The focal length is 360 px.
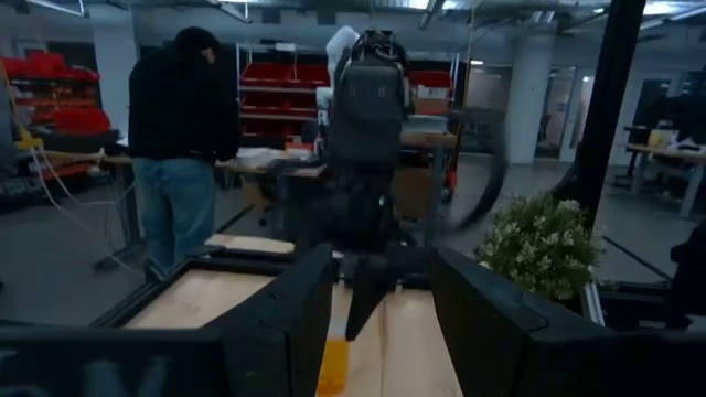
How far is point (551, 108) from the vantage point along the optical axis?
4.99 metres

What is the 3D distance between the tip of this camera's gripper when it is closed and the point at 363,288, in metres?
0.23

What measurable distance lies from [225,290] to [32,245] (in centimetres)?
303.4

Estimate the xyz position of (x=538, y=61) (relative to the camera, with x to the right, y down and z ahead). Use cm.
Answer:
(252.3, -193.4, 487.2)

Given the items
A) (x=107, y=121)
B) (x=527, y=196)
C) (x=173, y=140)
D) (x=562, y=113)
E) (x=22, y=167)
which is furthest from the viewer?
(x=562, y=113)

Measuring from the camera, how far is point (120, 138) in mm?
2425

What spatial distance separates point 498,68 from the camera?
16.087 feet

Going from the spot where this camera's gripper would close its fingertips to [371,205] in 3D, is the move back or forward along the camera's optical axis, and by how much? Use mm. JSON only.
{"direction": "forward", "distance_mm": 213}

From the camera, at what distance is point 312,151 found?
270.4cm

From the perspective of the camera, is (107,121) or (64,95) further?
(64,95)

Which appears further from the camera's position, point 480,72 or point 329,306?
point 480,72

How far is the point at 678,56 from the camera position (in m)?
4.48

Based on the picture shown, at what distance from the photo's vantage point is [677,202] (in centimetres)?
412.6

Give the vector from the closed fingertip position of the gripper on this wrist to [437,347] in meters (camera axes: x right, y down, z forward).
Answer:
(0.111, 0.196, 0.415)

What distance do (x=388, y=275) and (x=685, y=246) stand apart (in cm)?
67.1

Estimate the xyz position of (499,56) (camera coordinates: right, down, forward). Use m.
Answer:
(1.973, -1.991, 4.874)

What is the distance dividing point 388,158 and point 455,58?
16.735 ft

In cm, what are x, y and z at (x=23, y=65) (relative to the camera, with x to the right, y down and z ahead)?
(-363.6, -149.2, 388.0)

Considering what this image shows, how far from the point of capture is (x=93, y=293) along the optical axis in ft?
6.92

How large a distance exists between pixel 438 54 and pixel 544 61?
1.45 meters

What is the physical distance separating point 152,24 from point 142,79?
4254 mm

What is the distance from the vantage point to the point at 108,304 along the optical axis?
200.2cm

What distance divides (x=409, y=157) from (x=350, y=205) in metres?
2.73

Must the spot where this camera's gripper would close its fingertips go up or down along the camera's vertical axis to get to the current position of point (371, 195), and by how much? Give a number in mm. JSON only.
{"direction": "up", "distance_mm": 24}

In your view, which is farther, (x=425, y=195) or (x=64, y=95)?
(x=64, y=95)

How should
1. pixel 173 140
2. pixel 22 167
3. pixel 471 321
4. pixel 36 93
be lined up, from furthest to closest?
pixel 36 93 → pixel 22 167 → pixel 173 140 → pixel 471 321

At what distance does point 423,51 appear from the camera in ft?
16.22
